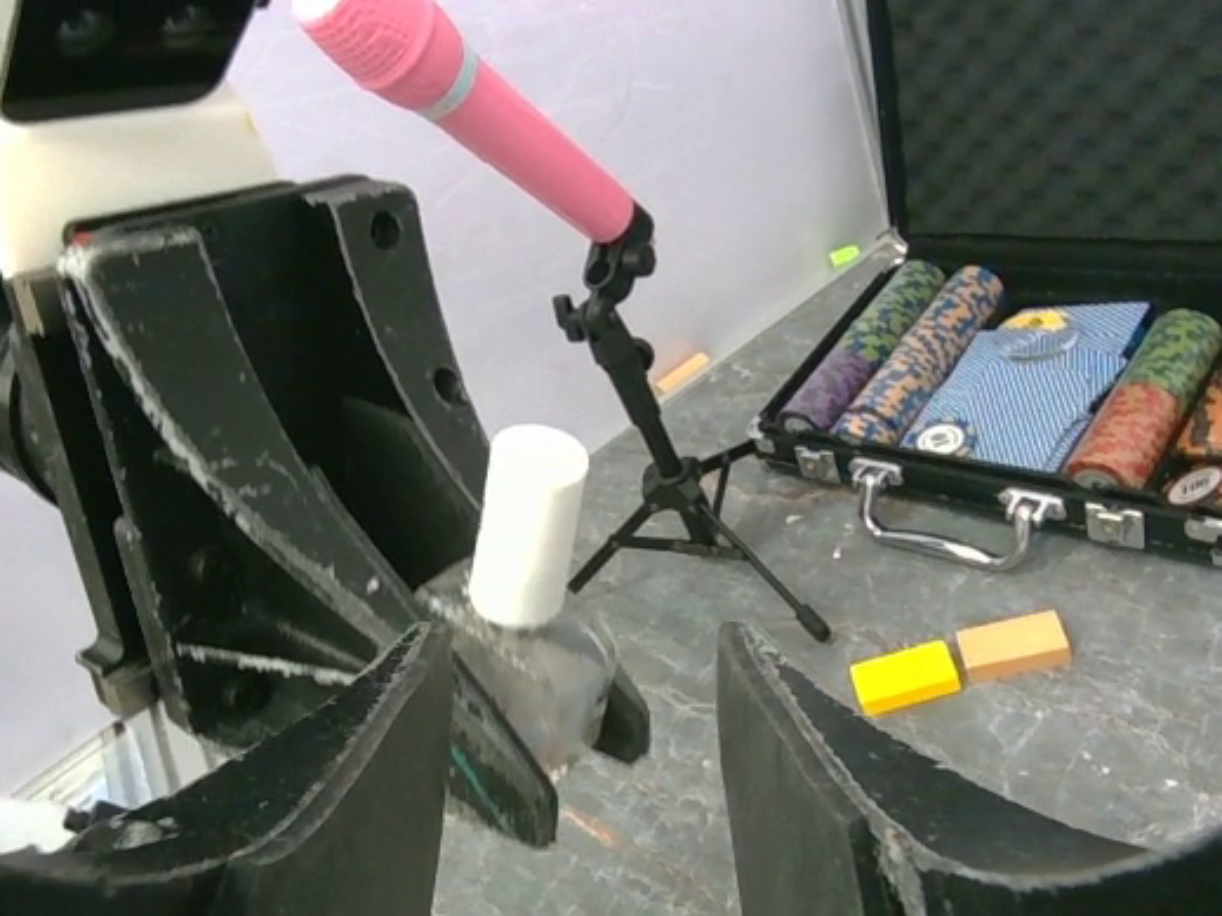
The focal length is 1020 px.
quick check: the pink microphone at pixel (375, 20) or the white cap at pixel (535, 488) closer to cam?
The closer one is the white cap.
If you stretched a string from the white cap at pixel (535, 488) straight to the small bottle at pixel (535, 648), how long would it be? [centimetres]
It's about 3.2 cm.
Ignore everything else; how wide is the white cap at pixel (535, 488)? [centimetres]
I'd say 1.5 cm.
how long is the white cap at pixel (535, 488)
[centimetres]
Looks like 3.4 cm.
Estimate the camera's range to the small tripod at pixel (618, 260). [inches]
It's about 20.9 in away.
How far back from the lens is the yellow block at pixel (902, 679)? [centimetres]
About 51.9 cm from the camera.
